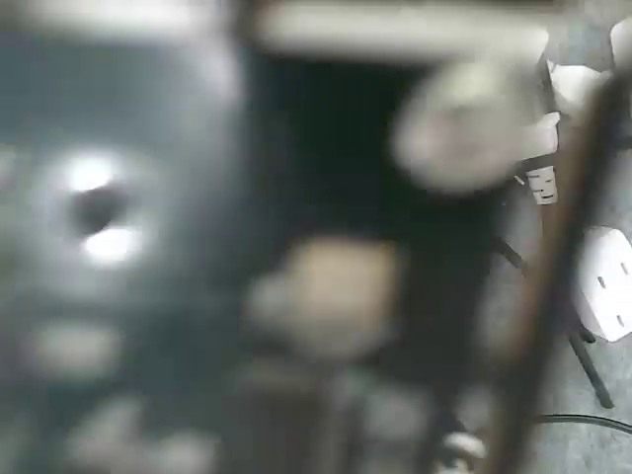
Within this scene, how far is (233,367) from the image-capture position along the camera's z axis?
190mm

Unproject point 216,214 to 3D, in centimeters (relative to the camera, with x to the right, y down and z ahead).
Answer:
(-3.7, -0.7, 17.6)

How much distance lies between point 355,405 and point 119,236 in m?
0.13

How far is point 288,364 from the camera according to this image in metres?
0.19

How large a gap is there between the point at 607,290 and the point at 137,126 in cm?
22.6

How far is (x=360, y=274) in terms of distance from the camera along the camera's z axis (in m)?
0.19

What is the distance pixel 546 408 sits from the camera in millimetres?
247

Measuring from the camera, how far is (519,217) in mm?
219

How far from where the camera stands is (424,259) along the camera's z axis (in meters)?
0.19

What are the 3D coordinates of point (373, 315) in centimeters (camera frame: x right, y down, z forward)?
(2.7, 3.6, 19.3)

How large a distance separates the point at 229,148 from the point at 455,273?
4.24 inches

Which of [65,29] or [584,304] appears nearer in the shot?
[65,29]

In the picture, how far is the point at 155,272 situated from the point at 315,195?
0.257 ft

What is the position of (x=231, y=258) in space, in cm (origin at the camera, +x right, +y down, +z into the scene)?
(-3.2, 1.0, 18.0)

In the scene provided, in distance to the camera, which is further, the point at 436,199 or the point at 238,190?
the point at 436,199

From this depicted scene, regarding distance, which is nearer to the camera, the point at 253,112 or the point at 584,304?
the point at 253,112

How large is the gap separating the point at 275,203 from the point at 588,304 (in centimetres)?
15.6

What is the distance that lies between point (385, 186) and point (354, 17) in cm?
7.3

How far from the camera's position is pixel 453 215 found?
215mm

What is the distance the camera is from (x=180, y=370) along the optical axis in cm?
18.9

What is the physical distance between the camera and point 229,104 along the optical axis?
16.9cm
